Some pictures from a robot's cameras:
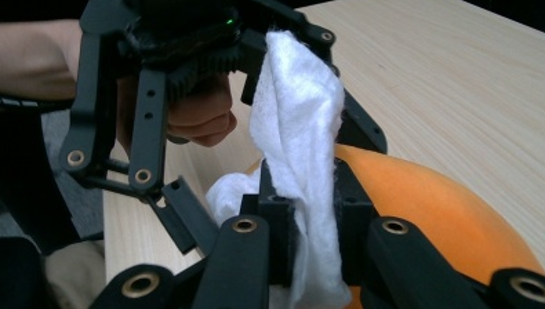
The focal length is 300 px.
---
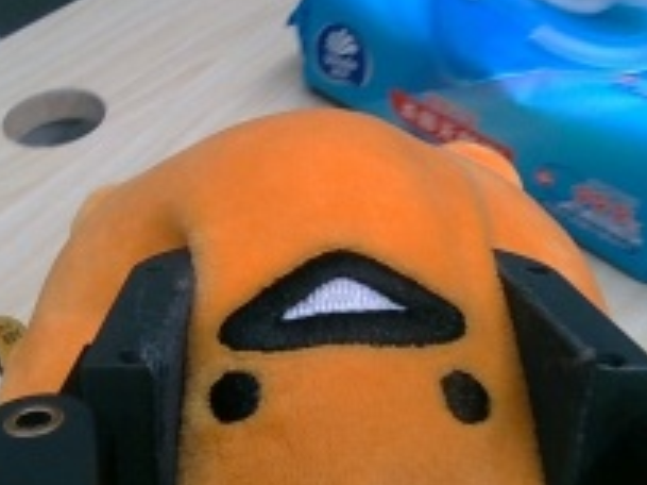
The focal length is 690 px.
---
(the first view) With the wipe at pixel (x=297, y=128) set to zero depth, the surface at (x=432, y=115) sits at 23.5 cm.
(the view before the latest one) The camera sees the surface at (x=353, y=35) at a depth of 45.1 cm.
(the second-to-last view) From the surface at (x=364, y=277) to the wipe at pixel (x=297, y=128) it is 4.1 cm.
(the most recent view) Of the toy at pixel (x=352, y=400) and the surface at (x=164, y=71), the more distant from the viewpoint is the surface at (x=164, y=71).
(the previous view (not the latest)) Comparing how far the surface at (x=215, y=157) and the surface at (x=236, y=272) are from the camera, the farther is the surface at (x=215, y=157).
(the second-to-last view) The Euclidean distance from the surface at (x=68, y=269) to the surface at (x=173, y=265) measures 17.2 cm.
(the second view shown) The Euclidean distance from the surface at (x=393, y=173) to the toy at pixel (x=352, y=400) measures 3.8 cm.
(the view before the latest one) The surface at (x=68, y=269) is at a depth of 30.8 cm.
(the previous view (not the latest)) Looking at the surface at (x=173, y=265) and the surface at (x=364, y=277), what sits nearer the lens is the surface at (x=364, y=277).
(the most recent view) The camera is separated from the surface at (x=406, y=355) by 8.5 cm.
